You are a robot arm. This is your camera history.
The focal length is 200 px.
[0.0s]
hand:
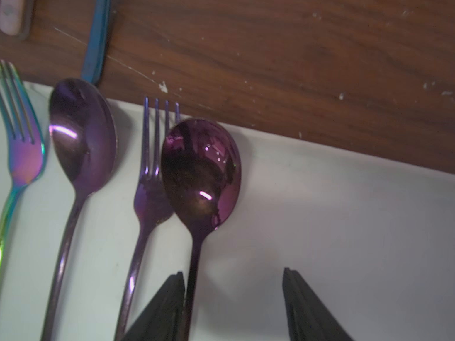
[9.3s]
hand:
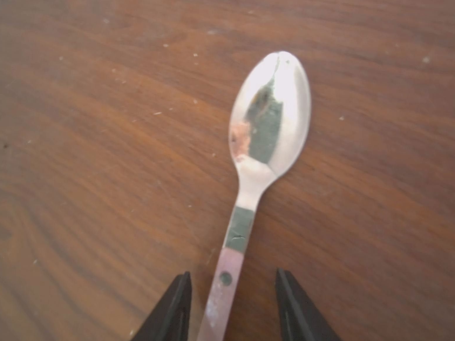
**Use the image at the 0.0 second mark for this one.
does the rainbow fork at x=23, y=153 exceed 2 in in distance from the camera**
yes

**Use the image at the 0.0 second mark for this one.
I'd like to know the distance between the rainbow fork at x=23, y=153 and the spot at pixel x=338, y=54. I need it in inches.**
about 7.3 in

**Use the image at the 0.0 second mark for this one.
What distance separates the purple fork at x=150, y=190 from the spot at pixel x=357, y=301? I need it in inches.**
about 4.7 in

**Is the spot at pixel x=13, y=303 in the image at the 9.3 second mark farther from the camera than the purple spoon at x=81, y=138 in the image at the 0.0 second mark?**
yes

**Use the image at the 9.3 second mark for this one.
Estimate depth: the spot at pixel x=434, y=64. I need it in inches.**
about 4.2 in

